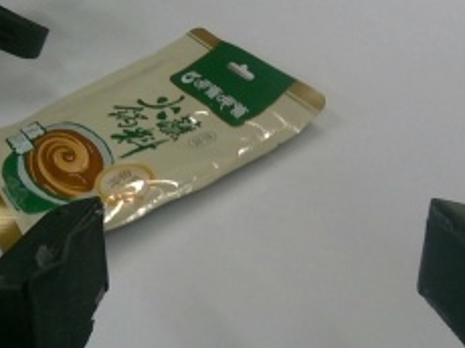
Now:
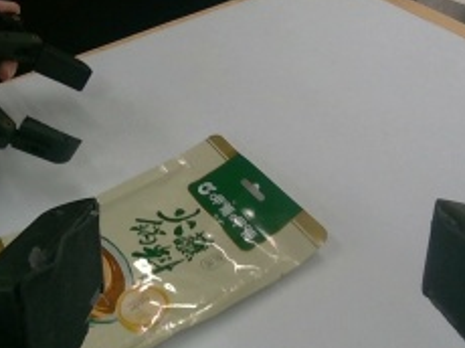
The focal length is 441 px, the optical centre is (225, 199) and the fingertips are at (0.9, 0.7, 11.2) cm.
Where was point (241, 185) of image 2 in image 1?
[228, 68]
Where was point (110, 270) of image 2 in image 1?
[87, 152]
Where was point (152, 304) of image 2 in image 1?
[135, 180]
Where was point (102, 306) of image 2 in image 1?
[77, 185]
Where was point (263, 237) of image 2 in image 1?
[255, 112]
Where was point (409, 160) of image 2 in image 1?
[407, 38]
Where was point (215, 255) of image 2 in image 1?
[203, 135]
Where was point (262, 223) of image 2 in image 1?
[253, 99]
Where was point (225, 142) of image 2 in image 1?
[208, 33]
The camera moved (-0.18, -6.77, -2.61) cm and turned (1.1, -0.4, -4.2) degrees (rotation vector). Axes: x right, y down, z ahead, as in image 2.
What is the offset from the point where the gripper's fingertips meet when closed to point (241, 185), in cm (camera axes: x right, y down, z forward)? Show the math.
In image 1: (228, 68)
Lens distortion: small
With the camera's turn undone = (228, 68) rotated by (-1.1, 0.4, 4.2) degrees = (240, 78)
Disparity in y = 78 - 185 = -107 px
Pixels from centre = 78 - 199 = -121 px
Depth = (focal length * move down - pixels from centre * move ahead) / disparity = (441 * (-6.77) - (-121) * (-2.61)) / (-107) = (-2985.57 - 315.81) / (-107) = -3301.38 / (-107) = 30.9 cm
Right of the camera = (x - centre x) * depth / focal length = (241 - 225) * 30.9 / 441 = 1.1 cm
Down from the camera = (y - centre y) * depth / focal length = (185 - 199) * 30.9 / 441 = -1.0 cm
From the fingertips = (right, down, depth) - fingertips = (1.1, -1.0, 30.9) - (0.9, 0.7, 11.2) = (0.2, -1.7, 19.7) cm
If I closed now, would that point be between the fingertips? no
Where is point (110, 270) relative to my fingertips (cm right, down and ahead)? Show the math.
In image 1: (87, 152)
Lens distortion: small
With the camera's turn undone = (87, 152) rotated by (-1.1, 0.4, 4.2) degrees = (94, 151)
Disparity in y = 151 - 270 = -119 px
Pixels from centre = 151 - 199 = -48 px
Depth = (focal length * move down - pixels from centre * move ahead) / disparity = (441 * (-6.77) - (-48) * (-2.61)) / (-119) = (-2985.57 - 125.28) / (-119) = -3110.85 / (-119) = 26.1 cm
Right of the camera = (x - centre x) * depth / focal length = (110 - 225) * 26.1 / 441 = -6.8 cm
Down from the camera = (y - centre y) * depth / focal length = (270 - 199) * 26.1 / 441 = 4.2 cm
From the fingertips = (right, down, depth) - fingertips = (-6.8, 4.2, 26.1) - (0.9, 0.7, 11.2) = (-7.7, 3.5, 14.9) cm
If I closed now, would that point be between the fingertips? no
